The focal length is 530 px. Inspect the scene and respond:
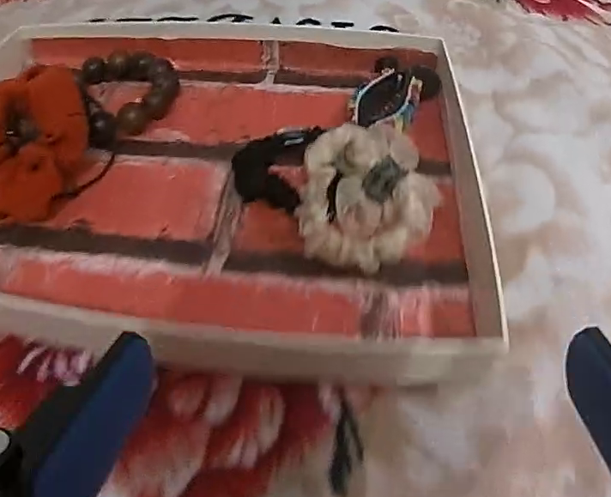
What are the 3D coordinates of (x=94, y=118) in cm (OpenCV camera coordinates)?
(-12.8, -7.4, 29.2)

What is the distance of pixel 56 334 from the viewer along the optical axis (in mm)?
205

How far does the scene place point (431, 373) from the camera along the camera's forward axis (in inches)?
7.73

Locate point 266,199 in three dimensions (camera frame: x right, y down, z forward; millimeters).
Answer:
(-20, -25, 271)

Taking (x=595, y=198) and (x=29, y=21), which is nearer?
(x=595, y=198)

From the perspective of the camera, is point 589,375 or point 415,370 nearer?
point 589,375

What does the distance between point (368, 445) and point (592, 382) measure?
117 millimetres

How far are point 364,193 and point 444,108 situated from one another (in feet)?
0.38

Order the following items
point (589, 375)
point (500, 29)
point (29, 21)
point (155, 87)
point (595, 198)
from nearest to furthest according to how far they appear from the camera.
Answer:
1. point (589, 375)
2. point (595, 198)
3. point (155, 87)
4. point (500, 29)
5. point (29, 21)

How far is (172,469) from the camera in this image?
0.19 metres

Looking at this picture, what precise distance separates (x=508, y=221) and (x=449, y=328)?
0.08 meters

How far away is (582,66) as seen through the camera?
35.9 cm

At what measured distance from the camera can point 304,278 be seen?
244mm

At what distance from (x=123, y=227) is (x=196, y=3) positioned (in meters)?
0.27

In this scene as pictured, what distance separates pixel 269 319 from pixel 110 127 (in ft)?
0.52

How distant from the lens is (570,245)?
9.80 inches

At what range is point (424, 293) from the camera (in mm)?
237

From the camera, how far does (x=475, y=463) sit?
7.39 inches

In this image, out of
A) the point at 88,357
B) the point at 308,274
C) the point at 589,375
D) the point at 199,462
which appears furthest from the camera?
the point at 308,274

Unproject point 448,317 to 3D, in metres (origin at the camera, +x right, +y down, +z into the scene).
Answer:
(0.063, 0.031, 0.228)

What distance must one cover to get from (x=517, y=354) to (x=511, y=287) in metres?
0.04

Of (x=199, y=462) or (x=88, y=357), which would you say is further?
(x=88, y=357)

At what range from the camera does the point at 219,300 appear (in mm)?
235
